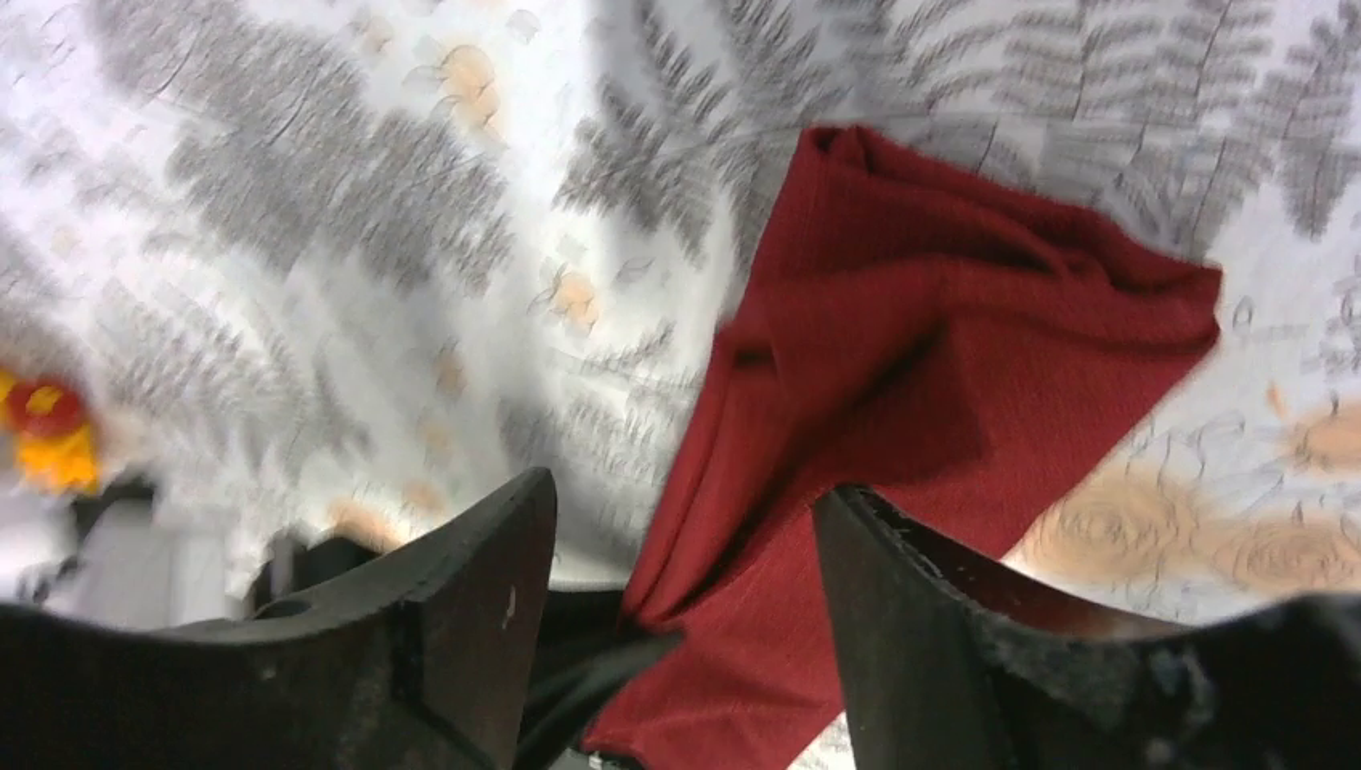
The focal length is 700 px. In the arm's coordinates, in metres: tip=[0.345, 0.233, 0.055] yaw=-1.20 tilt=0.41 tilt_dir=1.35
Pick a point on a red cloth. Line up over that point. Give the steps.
Red cloth: pixel (962, 336)
Spot straight below the gripper: (731, 387)
Error right in the image ≈ 0.051 m
Error up in the image ≈ 0.025 m
Image right, in the arm's axes = (cos(yaw), sin(yaw)) = (cos(-1.20), sin(-1.20)) = (0.362, -0.932)
Image up, in the arm's axes = (-sin(yaw), cos(yaw)) = (0.932, 0.362)
Move = error right * image right + error up * image up = 0.051 * (0.362, -0.932) + 0.025 * (0.932, 0.362) = (0.042, -0.038) m
New position = tip + move = (0.345, 0.233) + (0.042, -0.038) = (0.387, 0.195) m
Distance to move = sqrt(0.042^2 + (-0.038)^2) = 0.057 m
Lined up before moving (within 0.02 m)? 0.057 >= 0.02, so no
